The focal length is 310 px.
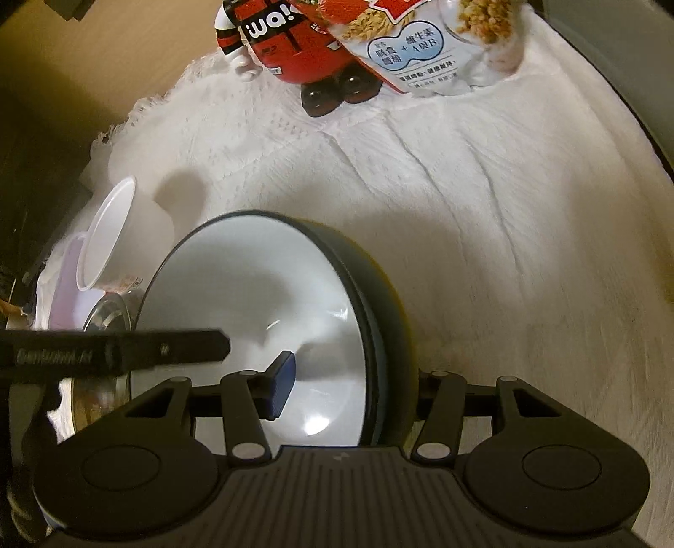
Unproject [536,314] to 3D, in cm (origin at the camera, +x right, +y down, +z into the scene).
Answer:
(10.6, 1.9, 14.2)

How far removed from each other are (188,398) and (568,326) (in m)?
0.172

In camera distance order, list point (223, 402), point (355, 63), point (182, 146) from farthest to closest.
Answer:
point (182, 146)
point (355, 63)
point (223, 402)

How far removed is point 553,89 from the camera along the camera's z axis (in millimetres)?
172

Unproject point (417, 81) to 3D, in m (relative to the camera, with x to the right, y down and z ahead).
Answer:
(0.065, -0.160, 0.213)

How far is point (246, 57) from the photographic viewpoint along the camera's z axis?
0.235m

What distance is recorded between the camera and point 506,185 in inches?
6.85

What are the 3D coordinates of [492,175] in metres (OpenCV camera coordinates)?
(0.102, -0.068, 0.181)

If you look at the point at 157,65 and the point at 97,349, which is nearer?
the point at 97,349

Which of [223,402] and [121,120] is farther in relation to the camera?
[121,120]

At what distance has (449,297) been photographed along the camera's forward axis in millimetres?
170

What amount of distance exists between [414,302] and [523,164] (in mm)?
119

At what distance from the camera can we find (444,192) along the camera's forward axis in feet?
0.641

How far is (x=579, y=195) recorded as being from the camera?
14.6 cm

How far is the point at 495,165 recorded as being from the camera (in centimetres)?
18.2

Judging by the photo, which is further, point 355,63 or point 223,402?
point 355,63

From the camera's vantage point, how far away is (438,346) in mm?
163

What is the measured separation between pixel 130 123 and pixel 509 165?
0.521m

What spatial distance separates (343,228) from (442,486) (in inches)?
7.63

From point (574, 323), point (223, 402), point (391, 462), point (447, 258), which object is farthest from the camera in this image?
point (447, 258)

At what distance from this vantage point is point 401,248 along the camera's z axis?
0.197 meters

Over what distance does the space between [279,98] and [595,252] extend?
1.150 ft

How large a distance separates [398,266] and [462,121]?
12.8 centimetres
